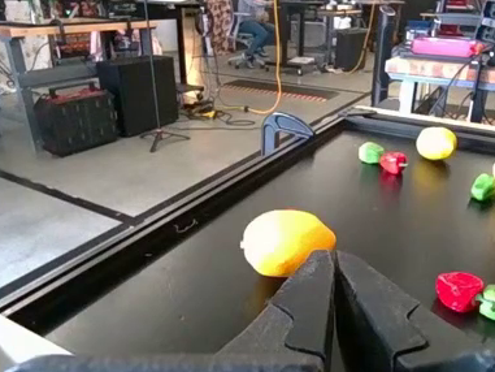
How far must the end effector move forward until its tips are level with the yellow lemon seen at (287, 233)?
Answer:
21.8 centimeters
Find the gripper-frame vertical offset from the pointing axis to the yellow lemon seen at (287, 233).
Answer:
down: 8.9 centimeters
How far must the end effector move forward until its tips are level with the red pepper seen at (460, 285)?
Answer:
19.1 centimeters
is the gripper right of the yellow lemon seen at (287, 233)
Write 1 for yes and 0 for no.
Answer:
1
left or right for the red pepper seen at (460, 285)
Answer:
right
